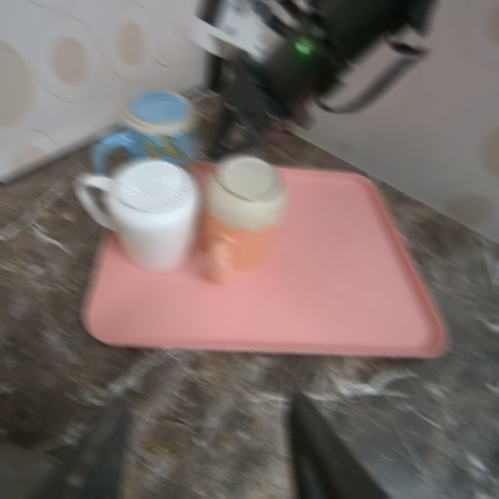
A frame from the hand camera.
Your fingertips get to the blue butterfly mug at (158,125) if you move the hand 4.8 centimetres to the left, 6.5 centimetres up and 25.3 centimetres forward.
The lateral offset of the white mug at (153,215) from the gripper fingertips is 4.8 centimetres to the left.
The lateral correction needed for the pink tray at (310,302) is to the right.
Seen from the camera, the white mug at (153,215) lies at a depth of 25.7 centimetres.
